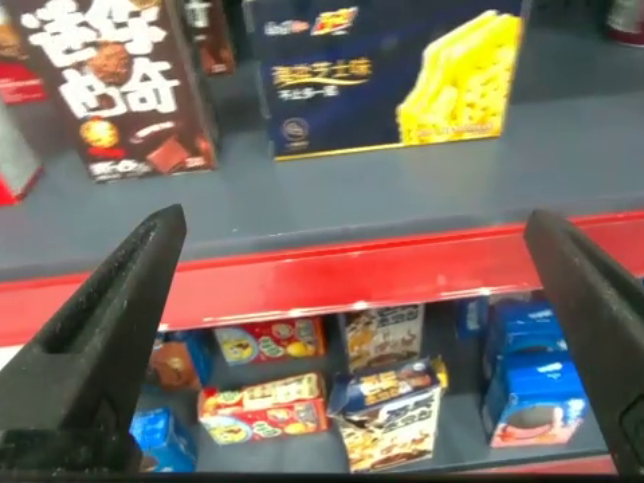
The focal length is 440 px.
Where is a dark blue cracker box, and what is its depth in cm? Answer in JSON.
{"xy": [395, 74], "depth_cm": 26.1}
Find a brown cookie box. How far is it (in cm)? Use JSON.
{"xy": [113, 87], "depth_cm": 23.4}
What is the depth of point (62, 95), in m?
0.236
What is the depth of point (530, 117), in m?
0.312
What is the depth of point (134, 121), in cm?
25.2
